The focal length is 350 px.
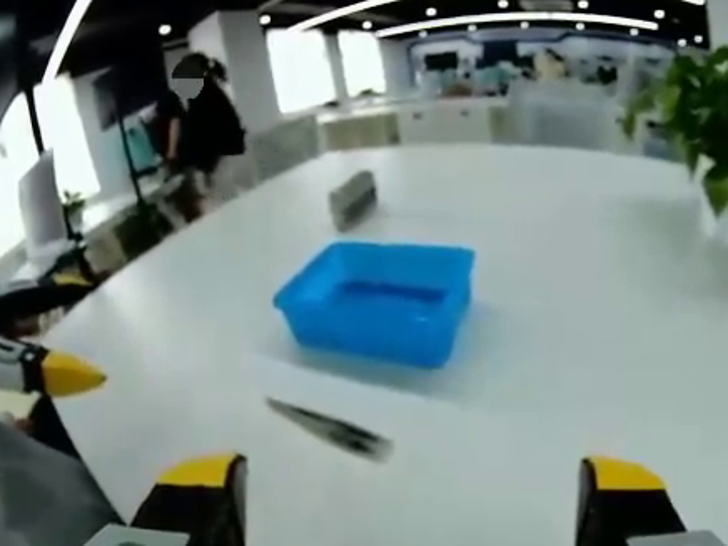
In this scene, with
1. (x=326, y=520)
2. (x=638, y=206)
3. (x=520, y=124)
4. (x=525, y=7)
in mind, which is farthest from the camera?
(x=525, y=7)

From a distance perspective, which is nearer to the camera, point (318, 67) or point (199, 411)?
point (199, 411)

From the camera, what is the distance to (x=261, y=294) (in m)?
0.46

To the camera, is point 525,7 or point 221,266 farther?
point 525,7

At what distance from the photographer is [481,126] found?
2.39 meters

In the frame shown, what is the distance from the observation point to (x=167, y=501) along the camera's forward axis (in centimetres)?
9.1

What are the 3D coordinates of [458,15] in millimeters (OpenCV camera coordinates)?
(1365, -4211, 4483)

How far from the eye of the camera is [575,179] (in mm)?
622

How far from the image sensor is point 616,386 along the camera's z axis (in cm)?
21.5

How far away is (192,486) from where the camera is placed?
0.340ft

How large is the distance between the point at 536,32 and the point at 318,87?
357.5 cm

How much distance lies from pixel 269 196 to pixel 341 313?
2.255ft

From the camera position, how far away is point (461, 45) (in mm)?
4607

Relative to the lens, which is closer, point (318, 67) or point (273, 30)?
point (273, 30)

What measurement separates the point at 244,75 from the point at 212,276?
393.0 centimetres

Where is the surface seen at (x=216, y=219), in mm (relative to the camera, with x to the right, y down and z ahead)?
(-378, -136, 839)

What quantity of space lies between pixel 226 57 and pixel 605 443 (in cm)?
430.6

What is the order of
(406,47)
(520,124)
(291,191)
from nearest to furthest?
(291,191) < (520,124) < (406,47)

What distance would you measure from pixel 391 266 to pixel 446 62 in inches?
219.26

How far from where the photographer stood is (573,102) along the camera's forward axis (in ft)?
4.13

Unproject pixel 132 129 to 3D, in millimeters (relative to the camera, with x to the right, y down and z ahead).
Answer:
(-1230, -746, 1450)

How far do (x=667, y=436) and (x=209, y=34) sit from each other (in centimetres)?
454.8

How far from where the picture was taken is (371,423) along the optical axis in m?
0.25
